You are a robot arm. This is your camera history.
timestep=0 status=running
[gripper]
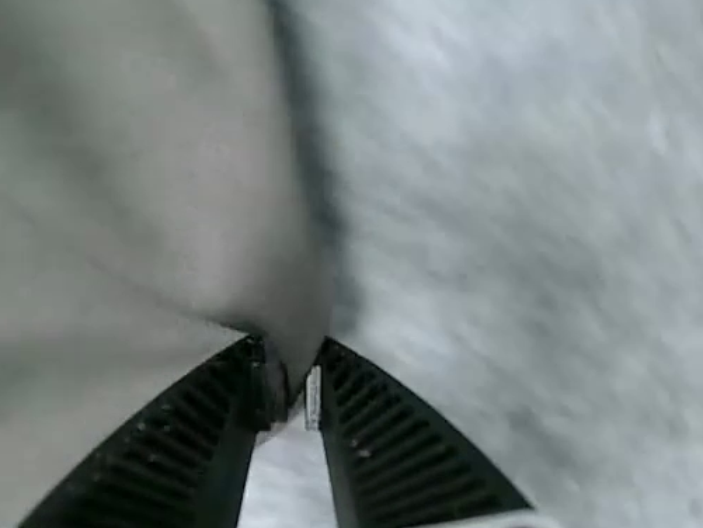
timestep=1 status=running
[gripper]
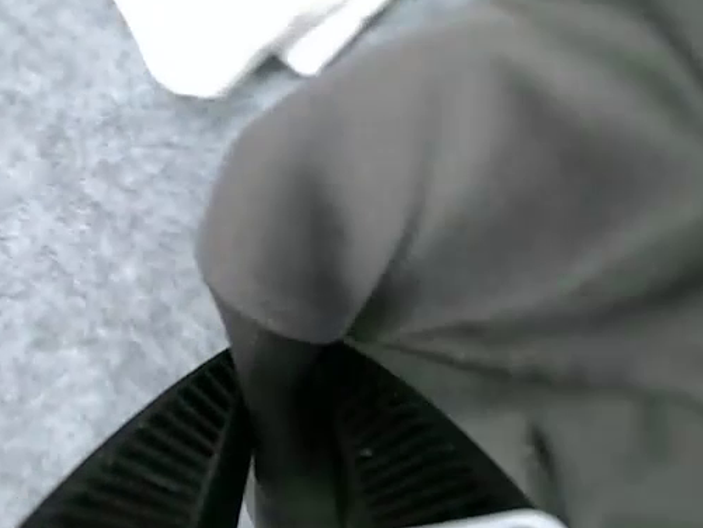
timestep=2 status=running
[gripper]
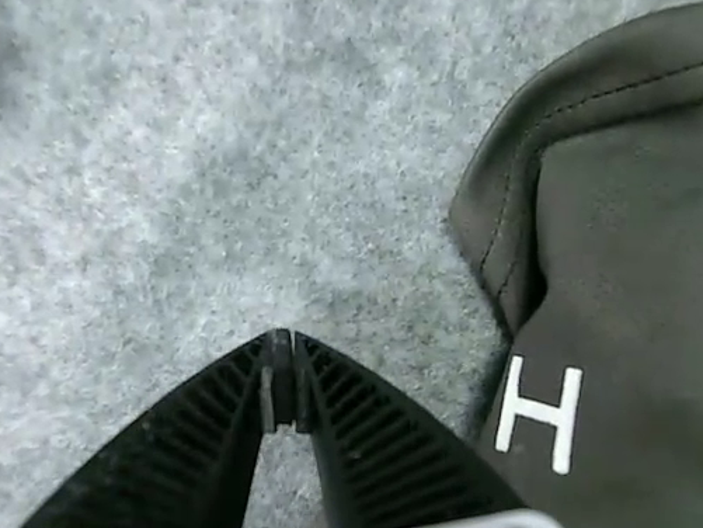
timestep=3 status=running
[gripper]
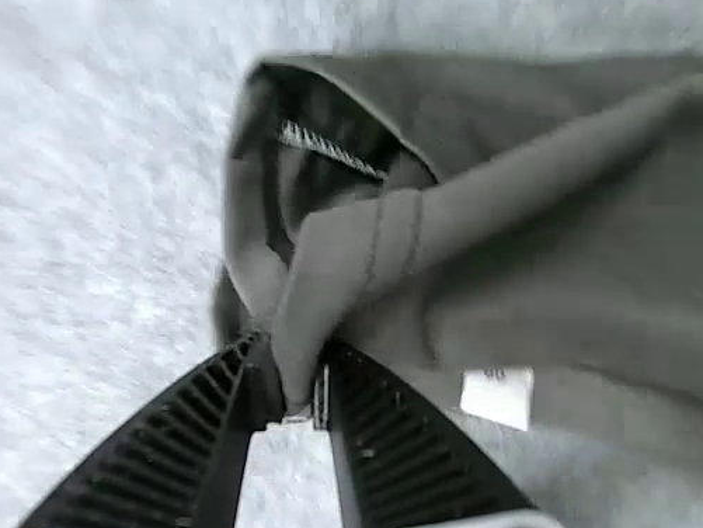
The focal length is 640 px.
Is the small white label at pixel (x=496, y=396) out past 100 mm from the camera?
Yes.
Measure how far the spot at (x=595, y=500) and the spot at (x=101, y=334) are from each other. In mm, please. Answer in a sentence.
The spot at (x=595, y=500) and the spot at (x=101, y=334) sit about 217 mm from each other.
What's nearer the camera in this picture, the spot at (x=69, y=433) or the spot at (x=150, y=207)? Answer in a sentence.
Looking at the spot at (x=69, y=433) and the spot at (x=150, y=207), what sits nearer the lens is the spot at (x=150, y=207).
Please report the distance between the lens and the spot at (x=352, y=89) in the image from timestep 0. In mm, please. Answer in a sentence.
The distance from the camera to the spot at (x=352, y=89) in the image from timestep 0 is 119 mm.
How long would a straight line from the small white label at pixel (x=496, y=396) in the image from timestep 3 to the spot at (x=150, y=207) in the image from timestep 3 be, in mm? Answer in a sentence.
Measured in 3D, the distance from the small white label at pixel (x=496, y=396) in the image from timestep 3 to the spot at (x=150, y=207) in the image from timestep 3 is 143 mm.
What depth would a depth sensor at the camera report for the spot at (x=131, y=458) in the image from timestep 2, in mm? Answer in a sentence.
The distance from the camera to the spot at (x=131, y=458) in the image from timestep 2 is 91 mm.
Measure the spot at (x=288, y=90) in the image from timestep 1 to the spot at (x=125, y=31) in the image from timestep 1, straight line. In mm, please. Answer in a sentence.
The spot at (x=288, y=90) in the image from timestep 1 and the spot at (x=125, y=31) in the image from timestep 1 are 30 mm apart.
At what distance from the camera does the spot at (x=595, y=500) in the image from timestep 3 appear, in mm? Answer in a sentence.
The camera sees the spot at (x=595, y=500) in the image from timestep 3 at a depth of 277 mm.
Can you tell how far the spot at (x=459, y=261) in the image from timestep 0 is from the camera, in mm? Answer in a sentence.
Seen from the camera, the spot at (x=459, y=261) in the image from timestep 0 lies at a depth of 134 mm.
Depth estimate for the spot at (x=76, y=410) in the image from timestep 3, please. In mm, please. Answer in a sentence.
The camera depth at the spot at (x=76, y=410) in the image from timestep 3 is 274 mm.
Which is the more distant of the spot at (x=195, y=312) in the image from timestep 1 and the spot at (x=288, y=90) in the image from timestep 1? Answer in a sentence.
Of the spot at (x=195, y=312) in the image from timestep 1 and the spot at (x=288, y=90) in the image from timestep 1, the camera is farther from the spot at (x=195, y=312) in the image from timestep 1.
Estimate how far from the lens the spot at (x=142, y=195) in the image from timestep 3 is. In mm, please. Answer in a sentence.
The z-distance from the camera to the spot at (x=142, y=195) in the image from timestep 3 is 239 mm.
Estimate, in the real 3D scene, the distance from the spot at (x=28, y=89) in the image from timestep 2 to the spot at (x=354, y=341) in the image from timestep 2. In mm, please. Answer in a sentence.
Between the spot at (x=28, y=89) in the image from timestep 2 and the spot at (x=354, y=341) in the image from timestep 2, the distance is 86 mm.
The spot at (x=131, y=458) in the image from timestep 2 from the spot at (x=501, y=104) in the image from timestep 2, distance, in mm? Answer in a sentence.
The estimated distance from the spot at (x=501, y=104) in the image from timestep 2 to the spot at (x=131, y=458) in the image from timestep 2 is 100 mm.
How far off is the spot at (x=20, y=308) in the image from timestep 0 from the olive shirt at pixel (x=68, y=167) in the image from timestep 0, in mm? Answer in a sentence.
The spot at (x=20, y=308) in the image from timestep 0 lies at a distance from the olive shirt at pixel (x=68, y=167) in the image from timestep 0 of about 36 mm.
